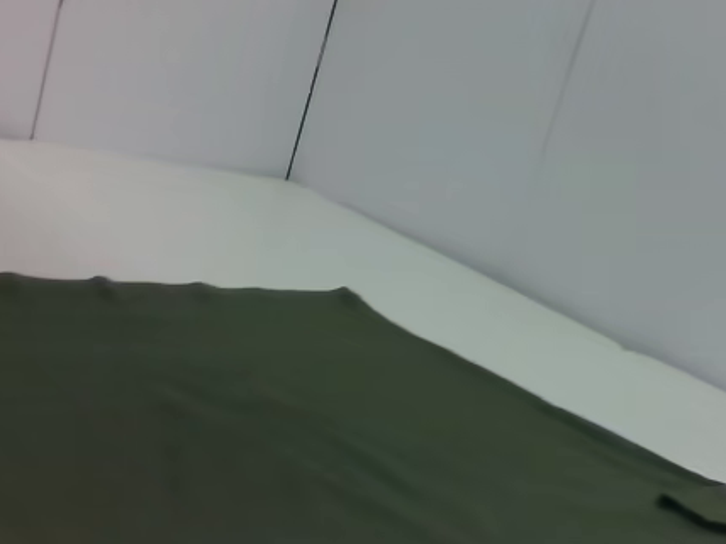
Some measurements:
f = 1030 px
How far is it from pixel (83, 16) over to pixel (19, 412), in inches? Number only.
29.0
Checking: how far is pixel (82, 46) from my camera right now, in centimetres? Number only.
115.8
